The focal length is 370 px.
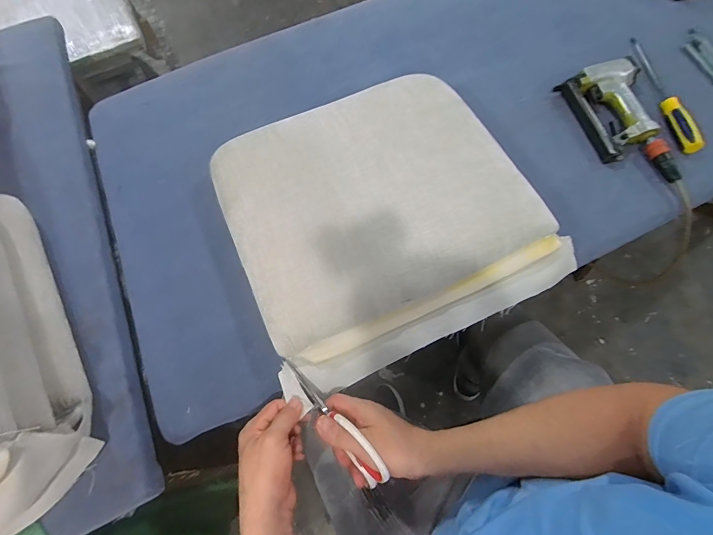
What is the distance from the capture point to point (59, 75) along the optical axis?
738mm

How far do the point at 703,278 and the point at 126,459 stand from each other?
1.677m

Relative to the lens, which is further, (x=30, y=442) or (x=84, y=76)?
(x=84, y=76)

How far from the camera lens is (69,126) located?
68.5 centimetres

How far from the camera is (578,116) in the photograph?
0.641 meters

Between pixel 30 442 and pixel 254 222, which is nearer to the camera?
pixel 30 442

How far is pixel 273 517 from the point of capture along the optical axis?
37.4cm

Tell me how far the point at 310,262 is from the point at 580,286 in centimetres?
112.8

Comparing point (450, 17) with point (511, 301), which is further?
point (450, 17)

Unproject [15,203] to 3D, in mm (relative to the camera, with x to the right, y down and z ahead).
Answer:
(-518, -97, 559)

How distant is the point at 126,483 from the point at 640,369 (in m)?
1.322

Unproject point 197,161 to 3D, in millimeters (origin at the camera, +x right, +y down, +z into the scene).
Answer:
(-291, -195, 676)

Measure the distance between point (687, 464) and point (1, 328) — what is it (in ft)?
2.094

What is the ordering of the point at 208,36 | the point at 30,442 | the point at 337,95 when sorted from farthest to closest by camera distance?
the point at 208,36 > the point at 337,95 > the point at 30,442

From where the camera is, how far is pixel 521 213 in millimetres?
512

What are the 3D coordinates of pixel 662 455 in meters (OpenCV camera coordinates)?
(0.246, 0.151, 0.297)

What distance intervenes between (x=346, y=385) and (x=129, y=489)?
10.87 inches

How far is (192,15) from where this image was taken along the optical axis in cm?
202.2

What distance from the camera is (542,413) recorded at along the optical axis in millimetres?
386

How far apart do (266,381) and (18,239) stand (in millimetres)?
400

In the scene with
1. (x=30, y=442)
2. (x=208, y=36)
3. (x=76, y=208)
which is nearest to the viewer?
(x=30, y=442)

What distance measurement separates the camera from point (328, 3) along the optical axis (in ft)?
6.776

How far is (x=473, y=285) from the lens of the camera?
1.718 feet
